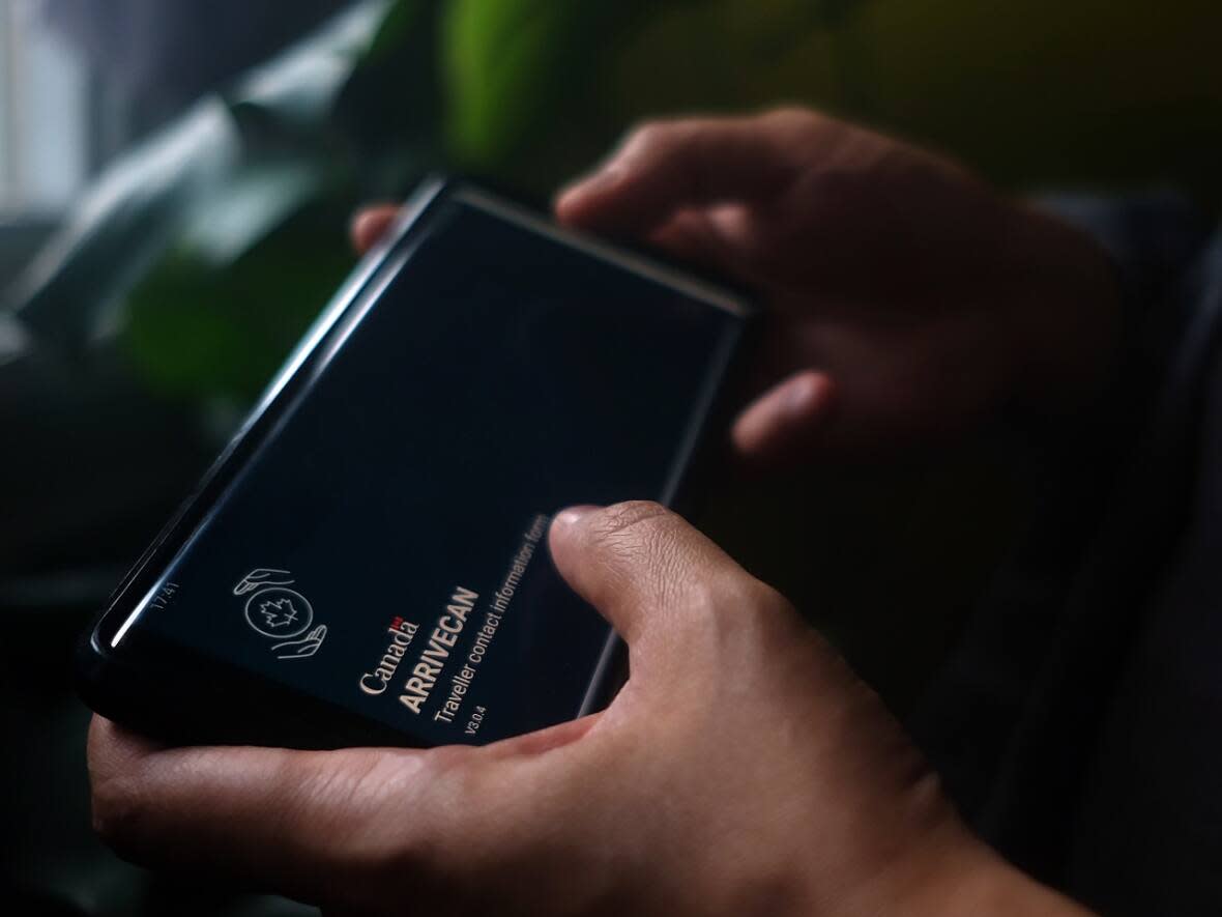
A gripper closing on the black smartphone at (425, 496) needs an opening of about 3.4 inches.
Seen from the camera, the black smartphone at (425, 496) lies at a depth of 10.7 inches.
